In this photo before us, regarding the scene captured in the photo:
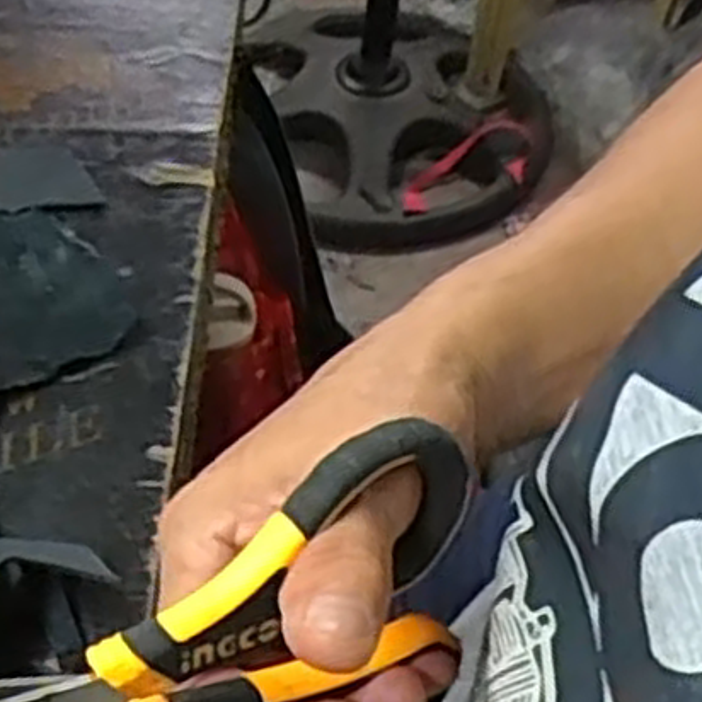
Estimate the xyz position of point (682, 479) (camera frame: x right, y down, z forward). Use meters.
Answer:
(0.061, 0.025, 0.232)

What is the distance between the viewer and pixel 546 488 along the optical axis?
0.27 meters

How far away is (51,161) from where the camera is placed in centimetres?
44.9

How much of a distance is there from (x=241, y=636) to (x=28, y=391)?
6.09 inches

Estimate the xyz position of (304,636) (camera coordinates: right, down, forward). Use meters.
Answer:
(-0.009, 0.054, 0.223)

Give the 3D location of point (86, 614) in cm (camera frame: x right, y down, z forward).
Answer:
(-7.3, 7.2, 31.7)

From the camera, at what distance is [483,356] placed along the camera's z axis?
0.31 m

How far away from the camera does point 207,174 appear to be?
0.45m

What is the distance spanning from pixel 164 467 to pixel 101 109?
178 millimetres

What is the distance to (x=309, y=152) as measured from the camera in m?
1.64

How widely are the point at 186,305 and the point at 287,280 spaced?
43.0 cm

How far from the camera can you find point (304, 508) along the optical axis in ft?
0.81

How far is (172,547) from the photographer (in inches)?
11.16

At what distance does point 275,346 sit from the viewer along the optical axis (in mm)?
771

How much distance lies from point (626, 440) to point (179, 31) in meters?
0.34

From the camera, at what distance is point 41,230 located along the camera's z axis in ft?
1.39
